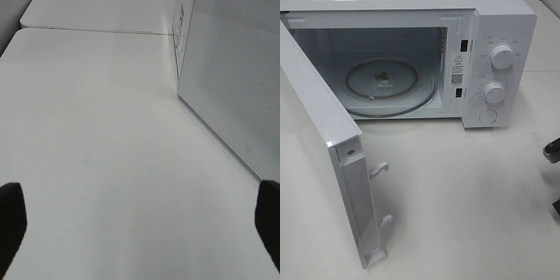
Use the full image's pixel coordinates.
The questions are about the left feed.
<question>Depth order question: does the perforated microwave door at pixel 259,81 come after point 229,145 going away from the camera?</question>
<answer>No</answer>
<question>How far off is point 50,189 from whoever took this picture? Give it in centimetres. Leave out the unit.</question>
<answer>39.8</answer>
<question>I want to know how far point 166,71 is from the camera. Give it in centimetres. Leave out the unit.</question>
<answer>58.7</answer>
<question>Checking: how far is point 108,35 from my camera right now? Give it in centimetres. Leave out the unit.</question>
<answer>66.6</answer>
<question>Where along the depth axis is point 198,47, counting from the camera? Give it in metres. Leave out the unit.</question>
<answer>0.429</answer>
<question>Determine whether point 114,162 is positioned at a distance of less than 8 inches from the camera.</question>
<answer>No</answer>
